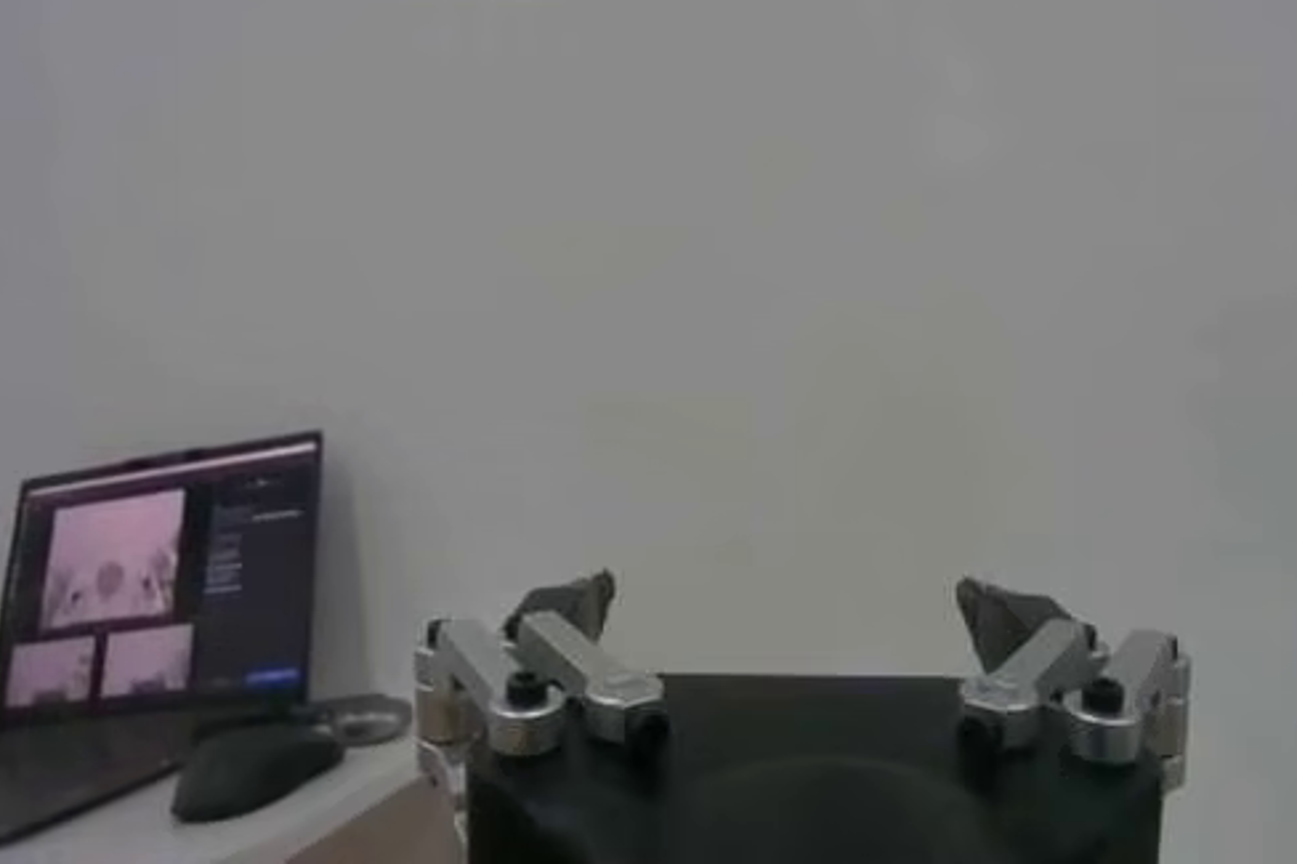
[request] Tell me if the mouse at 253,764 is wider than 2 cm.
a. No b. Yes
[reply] b
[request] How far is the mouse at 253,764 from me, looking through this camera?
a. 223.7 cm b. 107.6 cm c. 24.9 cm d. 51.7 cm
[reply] d
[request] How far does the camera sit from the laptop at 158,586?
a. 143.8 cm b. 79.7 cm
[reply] b
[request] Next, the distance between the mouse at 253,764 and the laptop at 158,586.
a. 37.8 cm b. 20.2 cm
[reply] a
